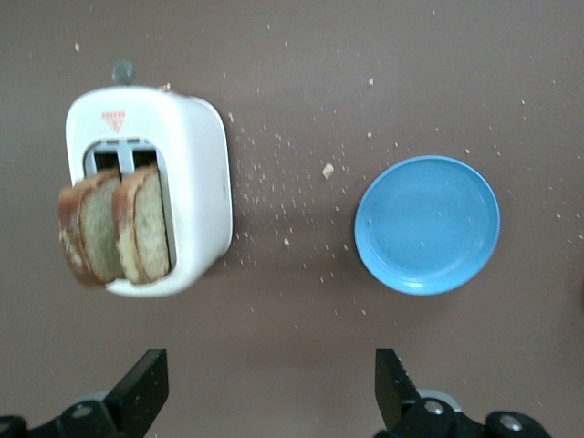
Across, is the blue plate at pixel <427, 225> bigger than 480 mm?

No

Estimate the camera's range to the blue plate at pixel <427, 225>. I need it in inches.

About 19.9 in.

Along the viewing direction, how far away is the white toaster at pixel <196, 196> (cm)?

It's 37.7 cm away.

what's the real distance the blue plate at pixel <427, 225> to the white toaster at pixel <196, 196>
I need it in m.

Close to 0.323 m.

